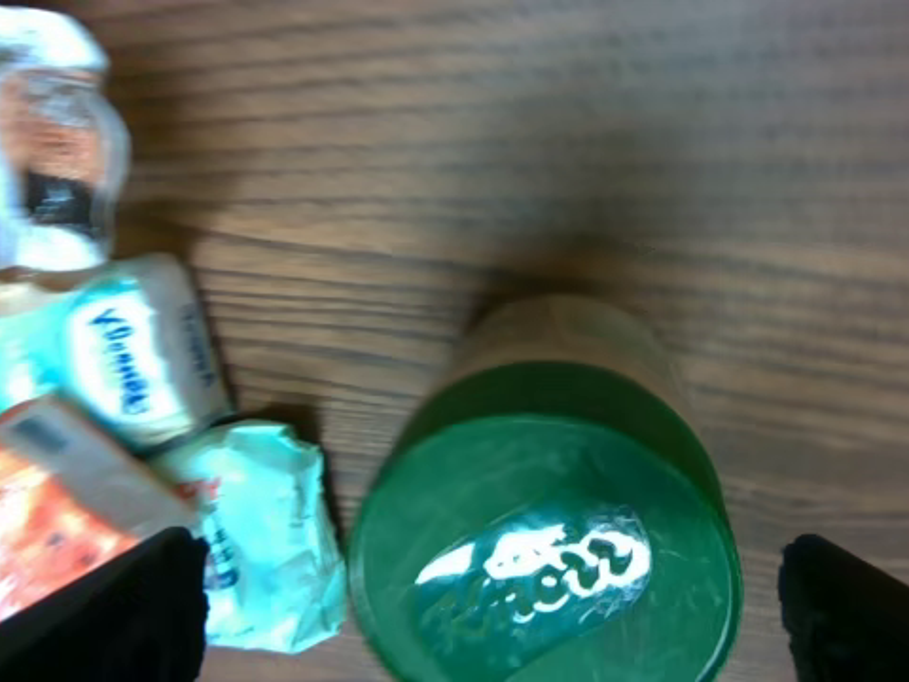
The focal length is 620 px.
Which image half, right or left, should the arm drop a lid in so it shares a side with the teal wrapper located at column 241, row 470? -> left
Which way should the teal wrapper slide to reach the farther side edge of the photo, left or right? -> right
